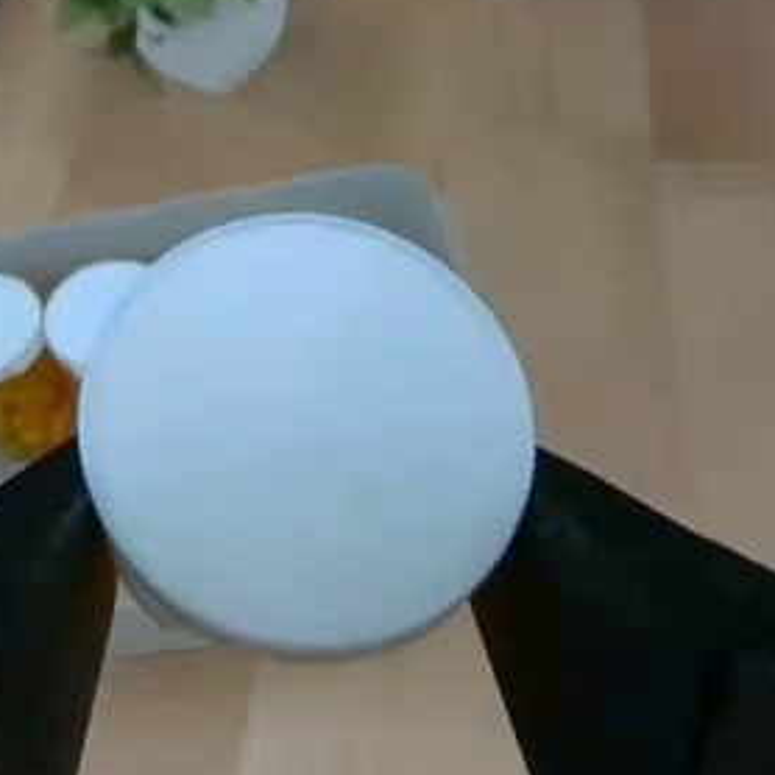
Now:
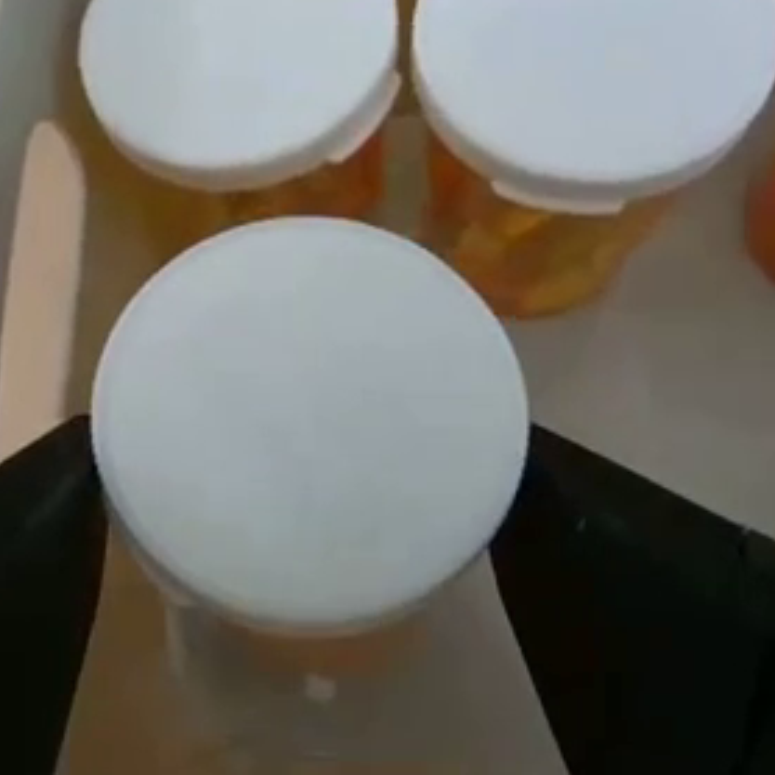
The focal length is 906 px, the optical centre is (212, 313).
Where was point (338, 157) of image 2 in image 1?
[20, 372]
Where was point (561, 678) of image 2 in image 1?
on the gripper
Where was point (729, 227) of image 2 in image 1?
hidden
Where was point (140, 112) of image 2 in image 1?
out of view
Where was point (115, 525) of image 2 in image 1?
on the gripper
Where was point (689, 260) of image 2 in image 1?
hidden
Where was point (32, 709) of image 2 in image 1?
on the gripper
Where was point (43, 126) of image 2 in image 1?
out of view
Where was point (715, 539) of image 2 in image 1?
on the gripper
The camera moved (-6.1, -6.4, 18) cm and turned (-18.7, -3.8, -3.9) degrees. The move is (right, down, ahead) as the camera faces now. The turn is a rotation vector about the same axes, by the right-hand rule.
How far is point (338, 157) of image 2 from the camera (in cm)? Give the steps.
Same point in image 1: (20, 372)
Lens distortion: small
Corrected for the turn = (20, 372) rotated by (18.7, 3.8, 3.9) degrees = (84, 60)
Disparity in x = 84 − 338 = -254 px
Pixels from centre = 84 − 212 = -128 px
Depth = (focal length × move right − pixels from centre × move ahead) / disparity = (906 × (-6.1) − (-128) × 18) / (-254) = (-5526.6 − (-2304)) / (-254) = -3222.6 / (-254) = 12.7 cm
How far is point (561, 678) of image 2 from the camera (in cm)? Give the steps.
Same point in image 1: it moves with the camera, so can't triangulate
Depth ≈ 8.9 cm
